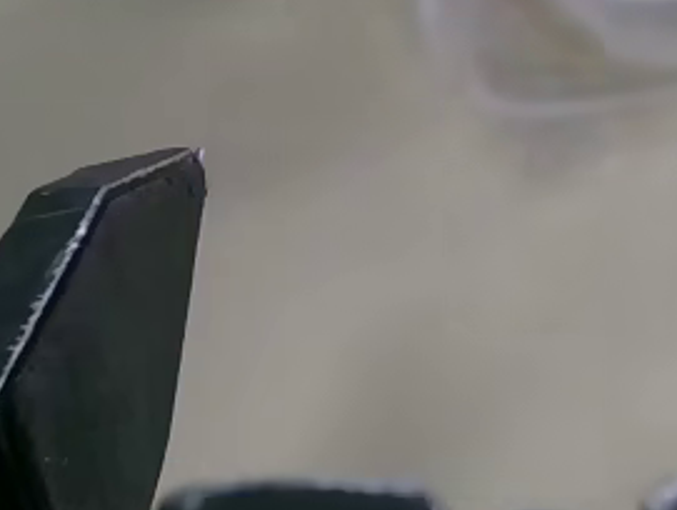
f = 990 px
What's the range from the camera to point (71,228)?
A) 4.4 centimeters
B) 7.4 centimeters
B
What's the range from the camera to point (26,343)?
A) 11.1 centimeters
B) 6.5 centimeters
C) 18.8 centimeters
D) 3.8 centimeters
B
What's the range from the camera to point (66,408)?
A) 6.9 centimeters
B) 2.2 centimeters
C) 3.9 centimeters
A
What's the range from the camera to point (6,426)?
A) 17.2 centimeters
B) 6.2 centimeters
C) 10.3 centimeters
B
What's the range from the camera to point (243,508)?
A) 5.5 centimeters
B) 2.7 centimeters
A
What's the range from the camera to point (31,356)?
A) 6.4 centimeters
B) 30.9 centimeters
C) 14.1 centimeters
A
